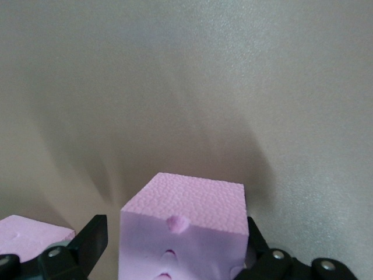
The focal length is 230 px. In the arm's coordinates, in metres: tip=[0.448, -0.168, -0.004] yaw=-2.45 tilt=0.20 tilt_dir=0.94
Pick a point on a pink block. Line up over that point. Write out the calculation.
Pink block: pixel (183, 233)
Where the gripper would land: (175, 224)
Error right in the image: about 0.020 m
Error up in the image: about 0.029 m, after correcting for the viewing angle (in raw pixels, the point is below the landing spot)
Image right, in the arm's axes = (cos(yaw), sin(yaw)) = (cos(-2.45), sin(-2.45)) = (-0.770, -0.638)
Image up, in the arm's axes = (-sin(yaw), cos(yaw)) = (0.638, -0.770)
Move = error right * image right + error up * image up = 0.020 * (-0.770, -0.638) + 0.029 * (0.638, -0.770) = (0.003, -0.035) m
Goal = tip + move = (0.448, -0.168) + (0.003, -0.035) = (0.451, -0.203) m
Length of the move = sqrt(0.003^2 + (-0.035)^2) = 0.035 m
Lined up before moving (within 0.02 m)? 0.035 >= 0.02, so no
